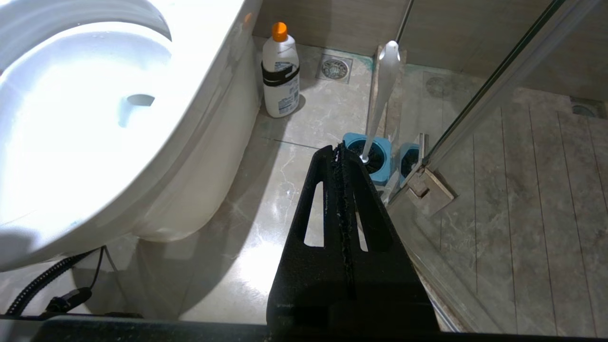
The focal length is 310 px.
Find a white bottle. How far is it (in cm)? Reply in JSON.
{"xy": [279, 55], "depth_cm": 63.4}
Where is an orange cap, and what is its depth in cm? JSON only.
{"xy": [279, 27], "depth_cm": 60.7}
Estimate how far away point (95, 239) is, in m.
0.345
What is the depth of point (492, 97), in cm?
27.8
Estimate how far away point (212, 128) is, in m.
0.457
